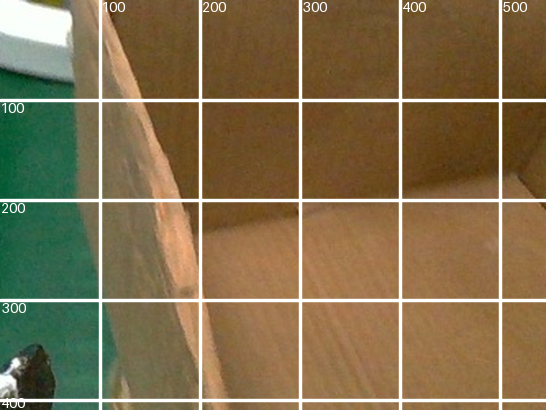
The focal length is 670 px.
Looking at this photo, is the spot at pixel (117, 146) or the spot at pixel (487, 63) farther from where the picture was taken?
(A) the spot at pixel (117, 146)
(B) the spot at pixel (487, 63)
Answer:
B
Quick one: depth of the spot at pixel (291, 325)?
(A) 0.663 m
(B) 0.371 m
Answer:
B
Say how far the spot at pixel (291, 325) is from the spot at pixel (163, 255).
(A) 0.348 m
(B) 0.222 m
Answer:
B
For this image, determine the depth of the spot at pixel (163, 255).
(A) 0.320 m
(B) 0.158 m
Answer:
B
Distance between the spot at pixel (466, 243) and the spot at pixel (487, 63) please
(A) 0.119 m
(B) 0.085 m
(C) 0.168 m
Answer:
A
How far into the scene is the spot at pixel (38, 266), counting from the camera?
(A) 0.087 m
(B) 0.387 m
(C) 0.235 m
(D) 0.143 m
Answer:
B
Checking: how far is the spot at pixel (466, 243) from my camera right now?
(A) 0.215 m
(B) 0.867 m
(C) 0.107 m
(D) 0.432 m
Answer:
D
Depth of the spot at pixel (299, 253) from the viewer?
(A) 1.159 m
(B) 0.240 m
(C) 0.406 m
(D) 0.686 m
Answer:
C
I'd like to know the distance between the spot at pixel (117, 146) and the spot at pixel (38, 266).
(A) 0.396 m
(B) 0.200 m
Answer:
B
